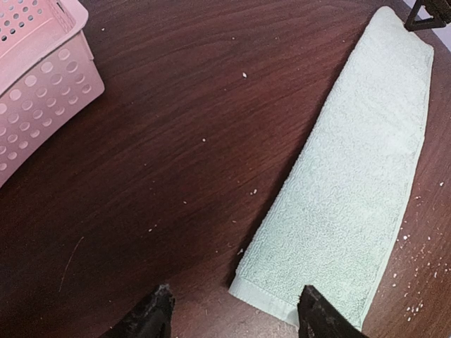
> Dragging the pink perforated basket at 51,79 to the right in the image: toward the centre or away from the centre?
toward the centre
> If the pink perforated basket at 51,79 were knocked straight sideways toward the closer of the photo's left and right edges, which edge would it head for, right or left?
left
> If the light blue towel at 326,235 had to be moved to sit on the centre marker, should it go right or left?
left
